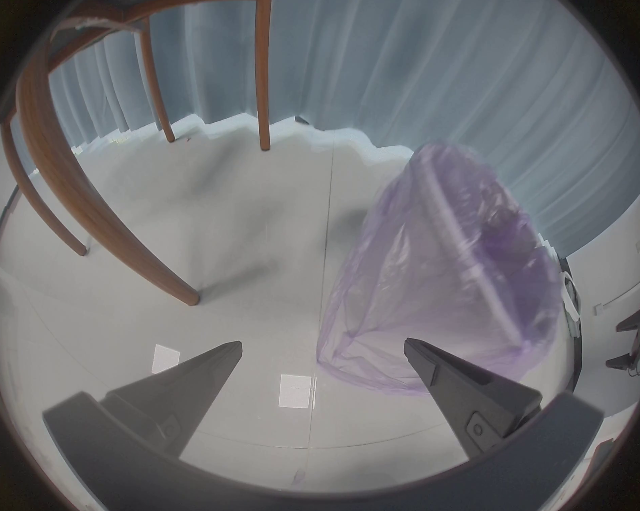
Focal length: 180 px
the spot at x=312, y=397 ↔ the spot at x=211, y=310 distance (centimeters)	21
the spot at x=189, y=188 vs the spot at x=269, y=358 nearer	spot at x=269, y=358
point-to-point distance the spot at x=336, y=149–the spot at x=236, y=230 (centimeters)	38
deeper of the spot at x=236, y=230 and the spot at x=312, y=397	spot at x=236, y=230
front-most of the spot at x=280, y=179, the spot at x=336, y=149	spot at x=280, y=179
the spot at x=280, y=179 to the spot at x=189, y=188 dist (centimeters)	21
depth of the spot at x=211, y=310 (centimeters)	24
